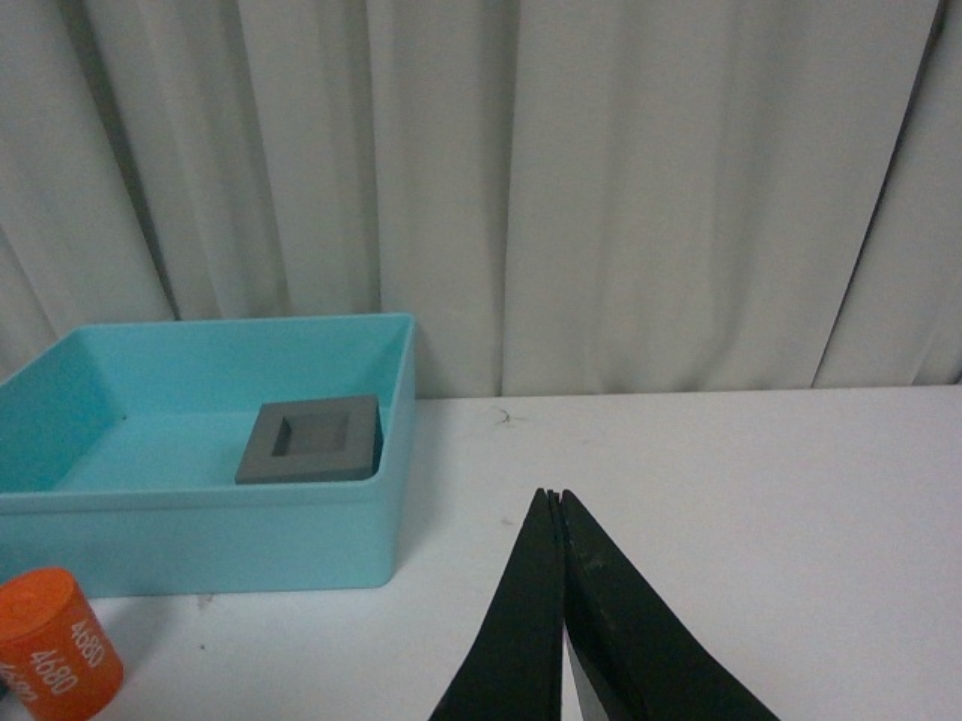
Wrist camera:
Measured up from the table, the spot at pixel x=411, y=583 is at 0.0 cm.
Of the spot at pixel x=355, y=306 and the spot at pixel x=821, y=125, the spot at pixel x=355, y=306 is lower.
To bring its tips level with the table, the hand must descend 27.3 cm.
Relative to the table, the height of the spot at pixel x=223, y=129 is 26.5 cm.
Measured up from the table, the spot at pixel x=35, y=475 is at 2.3 cm.
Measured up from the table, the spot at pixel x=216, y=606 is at 0.0 cm.
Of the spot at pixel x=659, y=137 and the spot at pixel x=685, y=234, the spot at pixel x=659, y=137 is higher.
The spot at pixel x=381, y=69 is 30.6 cm above the table.
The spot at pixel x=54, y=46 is 32.5 cm above the table.
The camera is 34.5 cm above the table.
